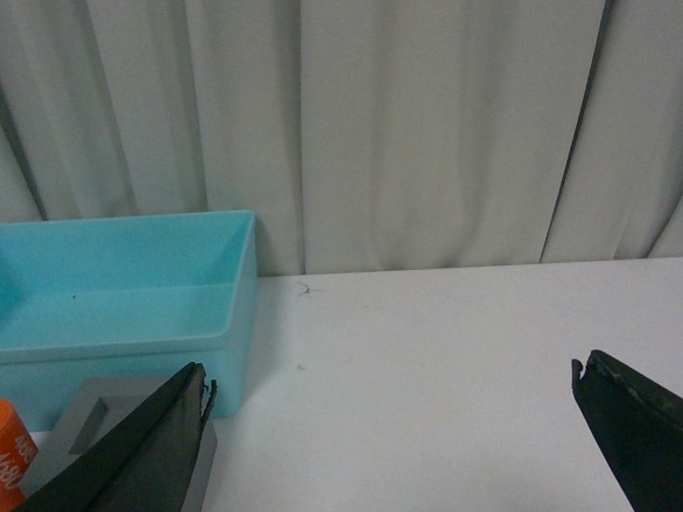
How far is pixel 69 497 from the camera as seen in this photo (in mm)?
63

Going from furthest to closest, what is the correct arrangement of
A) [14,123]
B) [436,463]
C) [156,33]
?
1. [14,123]
2. [156,33]
3. [436,463]

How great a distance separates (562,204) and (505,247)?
0.09m

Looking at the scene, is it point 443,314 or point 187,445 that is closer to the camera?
point 187,445

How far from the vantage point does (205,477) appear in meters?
0.36

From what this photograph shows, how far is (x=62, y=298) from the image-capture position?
1.884ft

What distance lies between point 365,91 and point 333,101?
3.4 centimetres

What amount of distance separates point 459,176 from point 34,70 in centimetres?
46.5

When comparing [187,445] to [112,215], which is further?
[112,215]

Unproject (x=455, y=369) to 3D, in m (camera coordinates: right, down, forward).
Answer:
(0.114, 0.115, 0.467)

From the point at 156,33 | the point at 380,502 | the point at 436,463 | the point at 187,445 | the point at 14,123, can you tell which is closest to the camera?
the point at 187,445

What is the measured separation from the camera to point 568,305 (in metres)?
0.56

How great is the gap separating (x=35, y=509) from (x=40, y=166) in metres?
0.58

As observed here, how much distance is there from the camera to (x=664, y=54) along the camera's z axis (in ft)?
1.55

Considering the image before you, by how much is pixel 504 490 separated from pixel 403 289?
0.28 metres

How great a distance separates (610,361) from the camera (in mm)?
92

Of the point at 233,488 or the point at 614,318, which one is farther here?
the point at 614,318

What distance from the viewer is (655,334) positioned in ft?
1.66

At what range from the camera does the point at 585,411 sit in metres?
0.10

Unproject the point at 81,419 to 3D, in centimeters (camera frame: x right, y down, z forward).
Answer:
(-18.0, 11.3, 31.5)

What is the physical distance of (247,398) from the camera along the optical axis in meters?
0.43

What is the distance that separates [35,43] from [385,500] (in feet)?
1.70

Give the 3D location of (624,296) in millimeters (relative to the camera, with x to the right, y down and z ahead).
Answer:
(346, 49, 567)
